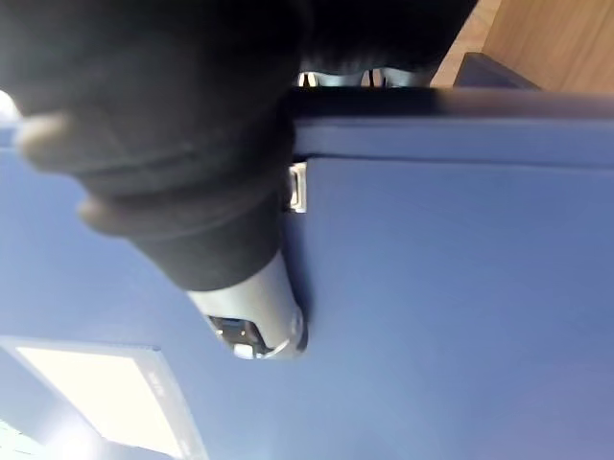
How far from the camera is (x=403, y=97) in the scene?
0.061m

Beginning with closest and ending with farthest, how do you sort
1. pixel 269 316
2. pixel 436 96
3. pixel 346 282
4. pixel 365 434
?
pixel 436 96 → pixel 346 282 → pixel 269 316 → pixel 365 434

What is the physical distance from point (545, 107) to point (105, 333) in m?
0.188

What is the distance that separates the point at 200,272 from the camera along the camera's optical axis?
0.303 ft

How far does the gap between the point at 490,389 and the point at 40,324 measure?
21.8 centimetres

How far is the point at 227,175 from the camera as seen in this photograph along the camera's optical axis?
65 millimetres

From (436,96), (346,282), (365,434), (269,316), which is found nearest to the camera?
(436,96)

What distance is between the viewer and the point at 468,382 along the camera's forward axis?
98mm

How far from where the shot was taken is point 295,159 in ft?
0.229

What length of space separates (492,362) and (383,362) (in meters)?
0.033

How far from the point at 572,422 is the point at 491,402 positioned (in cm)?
3.0

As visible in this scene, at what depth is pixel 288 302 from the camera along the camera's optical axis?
106 mm

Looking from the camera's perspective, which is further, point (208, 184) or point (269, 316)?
point (269, 316)

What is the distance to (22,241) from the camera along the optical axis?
5.40 inches

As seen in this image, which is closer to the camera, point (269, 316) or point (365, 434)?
point (269, 316)

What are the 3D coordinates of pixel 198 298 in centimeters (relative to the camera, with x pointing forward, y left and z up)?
(10.3, 3.5, -2.1)

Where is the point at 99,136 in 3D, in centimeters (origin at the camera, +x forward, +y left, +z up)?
(4.5, 3.1, 1.6)

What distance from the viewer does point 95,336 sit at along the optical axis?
0.153 m

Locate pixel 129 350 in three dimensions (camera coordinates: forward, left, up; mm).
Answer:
(149, 86, -56)

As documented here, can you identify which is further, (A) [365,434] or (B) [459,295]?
(A) [365,434]

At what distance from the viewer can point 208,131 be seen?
48 millimetres

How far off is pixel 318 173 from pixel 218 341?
10.0 centimetres
